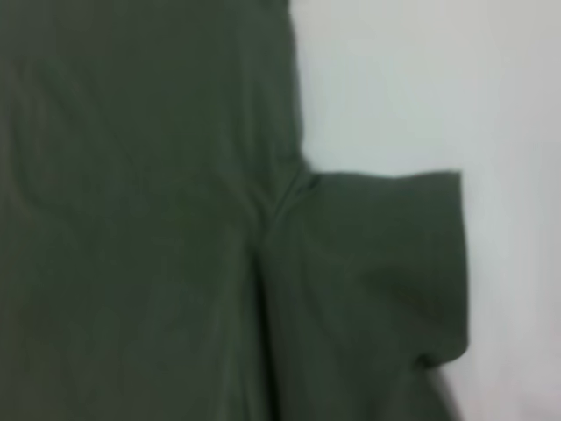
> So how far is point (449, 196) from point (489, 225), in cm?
A straight line from point (449, 196) to point (489, 225) would be 2.5 cm long.
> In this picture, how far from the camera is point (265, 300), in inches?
The camera sees point (265, 300) at a depth of 12.0 in.
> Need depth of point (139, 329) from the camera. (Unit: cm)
From the viewpoint of this photo, point (139, 329) is 32.9 cm away.
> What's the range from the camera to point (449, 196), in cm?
Point (449, 196) appears at a camera distance of 28.4 cm.
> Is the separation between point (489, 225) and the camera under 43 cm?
yes
